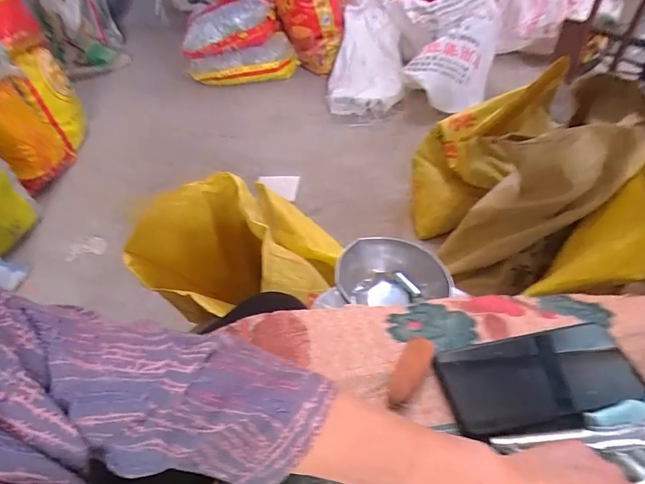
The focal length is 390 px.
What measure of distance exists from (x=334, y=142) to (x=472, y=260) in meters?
0.809

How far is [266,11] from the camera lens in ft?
4.449

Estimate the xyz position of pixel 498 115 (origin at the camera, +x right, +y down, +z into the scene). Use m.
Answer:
(0.455, -0.326, 1.089)

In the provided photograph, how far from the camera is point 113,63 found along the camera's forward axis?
1569 mm

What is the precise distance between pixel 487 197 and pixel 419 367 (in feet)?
2.197

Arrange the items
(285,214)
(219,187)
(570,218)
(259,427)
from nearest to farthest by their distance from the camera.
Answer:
(259,427), (219,187), (570,218), (285,214)

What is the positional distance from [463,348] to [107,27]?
1.843 metres

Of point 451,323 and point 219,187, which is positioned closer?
point 451,323

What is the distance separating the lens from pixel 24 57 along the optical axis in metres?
1.134

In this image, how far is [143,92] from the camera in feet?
5.210

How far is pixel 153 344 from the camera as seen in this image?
0.248 meters

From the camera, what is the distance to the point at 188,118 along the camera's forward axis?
5.084ft

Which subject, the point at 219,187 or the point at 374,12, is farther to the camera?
the point at 374,12

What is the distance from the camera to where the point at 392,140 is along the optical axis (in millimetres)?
1539

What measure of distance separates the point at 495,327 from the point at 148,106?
163.2 centimetres

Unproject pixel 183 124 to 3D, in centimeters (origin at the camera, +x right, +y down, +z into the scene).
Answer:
(-55.8, -46.5, 157.0)

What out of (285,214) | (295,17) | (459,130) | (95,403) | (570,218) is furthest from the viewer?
(295,17)

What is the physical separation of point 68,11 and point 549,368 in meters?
1.774

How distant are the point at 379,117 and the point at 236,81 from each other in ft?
1.854

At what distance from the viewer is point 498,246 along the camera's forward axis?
2.748 ft

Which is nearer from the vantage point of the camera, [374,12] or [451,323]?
[451,323]

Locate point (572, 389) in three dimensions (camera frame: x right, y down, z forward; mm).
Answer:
(209, 125, 342)

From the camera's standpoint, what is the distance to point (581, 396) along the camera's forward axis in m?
0.338
